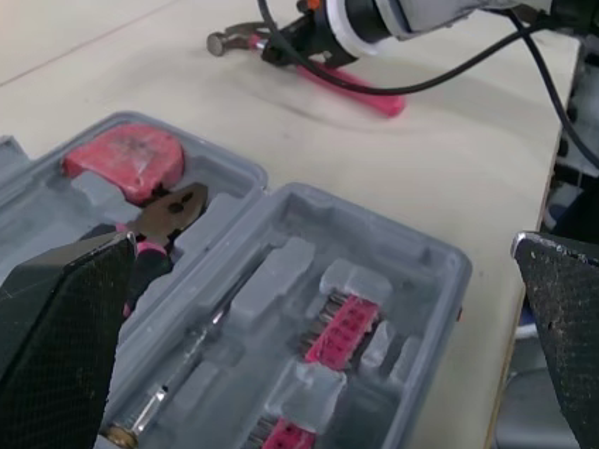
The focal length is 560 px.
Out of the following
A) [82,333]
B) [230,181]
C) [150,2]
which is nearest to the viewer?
[82,333]

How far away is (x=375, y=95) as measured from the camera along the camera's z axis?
17.71 inches

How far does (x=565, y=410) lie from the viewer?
0.09 m

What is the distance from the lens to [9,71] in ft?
1.36

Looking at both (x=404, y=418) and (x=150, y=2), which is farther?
(x=150, y=2)

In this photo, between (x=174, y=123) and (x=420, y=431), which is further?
(x=174, y=123)

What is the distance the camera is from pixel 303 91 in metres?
0.45

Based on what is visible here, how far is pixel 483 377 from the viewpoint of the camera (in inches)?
11.26

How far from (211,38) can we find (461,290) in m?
0.32

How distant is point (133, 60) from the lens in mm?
452

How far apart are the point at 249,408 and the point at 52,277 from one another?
18.3cm

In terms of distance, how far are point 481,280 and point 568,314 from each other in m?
0.25

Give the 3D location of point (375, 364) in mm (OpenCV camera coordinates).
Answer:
(34, 63, 254)

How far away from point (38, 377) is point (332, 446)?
0.19 metres

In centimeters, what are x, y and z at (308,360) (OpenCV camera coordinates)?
(0.4, 6.1, 25.1)

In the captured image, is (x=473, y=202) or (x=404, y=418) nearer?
(x=404, y=418)

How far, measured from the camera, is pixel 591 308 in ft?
0.27

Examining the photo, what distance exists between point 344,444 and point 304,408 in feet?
0.08

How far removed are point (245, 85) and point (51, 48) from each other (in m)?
0.17

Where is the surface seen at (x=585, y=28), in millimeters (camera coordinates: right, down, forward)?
(168, -115, 327)

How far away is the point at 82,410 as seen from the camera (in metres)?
0.07

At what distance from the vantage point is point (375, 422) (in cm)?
24.8

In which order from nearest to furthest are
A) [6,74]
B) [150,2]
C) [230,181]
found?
1. [230,181]
2. [6,74]
3. [150,2]
